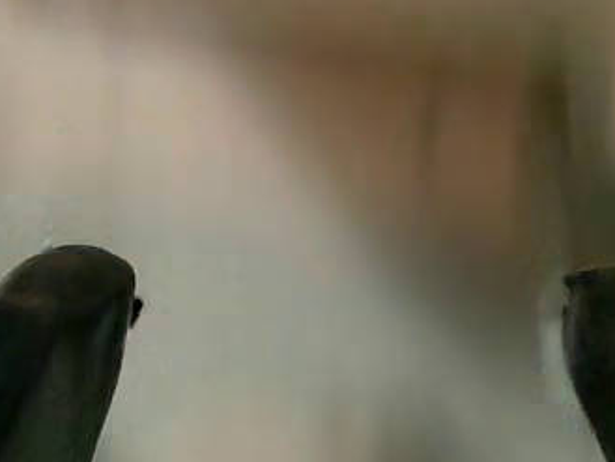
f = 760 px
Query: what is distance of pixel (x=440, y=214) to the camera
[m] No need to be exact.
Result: About 0.87 meters
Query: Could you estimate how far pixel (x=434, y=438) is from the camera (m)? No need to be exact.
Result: About 0.84 meters
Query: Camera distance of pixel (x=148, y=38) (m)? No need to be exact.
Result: About 0.84 meters
